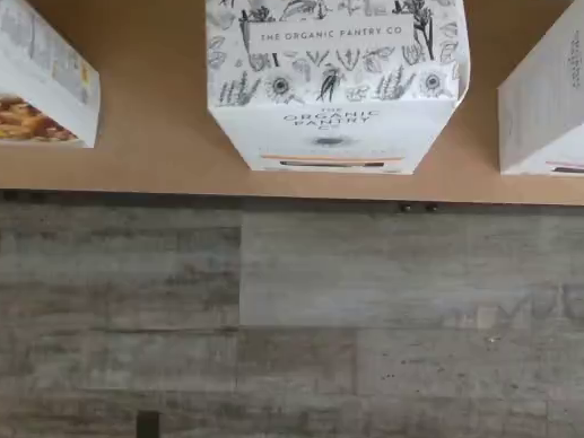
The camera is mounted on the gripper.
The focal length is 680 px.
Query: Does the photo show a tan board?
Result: Yes
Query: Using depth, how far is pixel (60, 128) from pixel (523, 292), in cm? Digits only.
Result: 37.5
